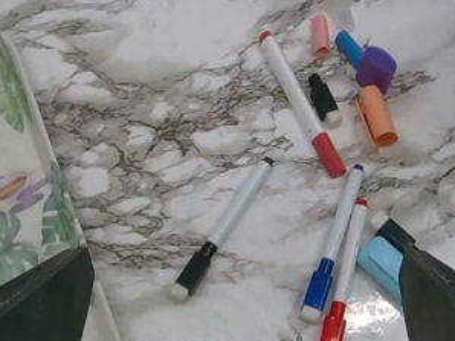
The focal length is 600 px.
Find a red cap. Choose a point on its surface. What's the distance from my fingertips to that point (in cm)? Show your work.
Where the fingertips would meet: pixel (245, 263), depth ≈ 14.9 cm
Red cap: pixel (322, 142), depth ≈ 40.8 cm
Forward = object depth − fingertip depth = 40.8 − 14.9 = 25.9 cm
Right of the fingertips ≈ 4.1 cm
Down from the fingertips ≈ -4.9 cm
Distance = √(forward² + right² + down²) = √(25.9² + 4.1² + (-4.9)²) = 26.7 cm
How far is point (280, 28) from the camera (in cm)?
45.4
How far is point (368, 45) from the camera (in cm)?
45.4
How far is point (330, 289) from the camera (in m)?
0.38
